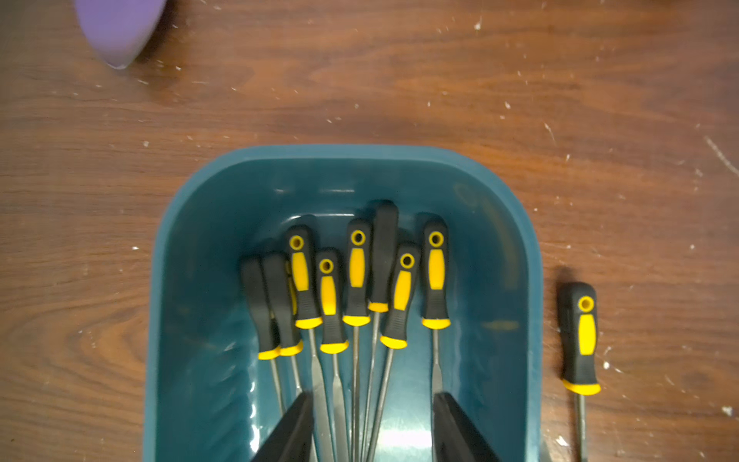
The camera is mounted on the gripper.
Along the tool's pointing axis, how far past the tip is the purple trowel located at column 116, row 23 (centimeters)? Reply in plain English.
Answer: To be level with the purple trowel located at column 116, row 23, the gripper must still advance 16.1 cm.
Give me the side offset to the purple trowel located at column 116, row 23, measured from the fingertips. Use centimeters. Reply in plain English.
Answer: Lining my fingers up with the purple trowel located at column 116, row 23 takes a sideways move of 17.2 cm left.
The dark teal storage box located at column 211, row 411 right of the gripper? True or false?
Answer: false
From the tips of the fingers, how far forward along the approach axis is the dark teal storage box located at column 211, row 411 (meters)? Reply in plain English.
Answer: Along where the gripper points, the separation between its tips and the dark teal storage box located at column 211, row 411 is 0.029 m.
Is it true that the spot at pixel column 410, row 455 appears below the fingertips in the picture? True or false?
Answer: True.
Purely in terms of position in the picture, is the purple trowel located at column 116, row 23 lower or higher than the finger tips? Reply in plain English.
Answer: The purple trowel located at column 116, row 23 is higher in the picture.
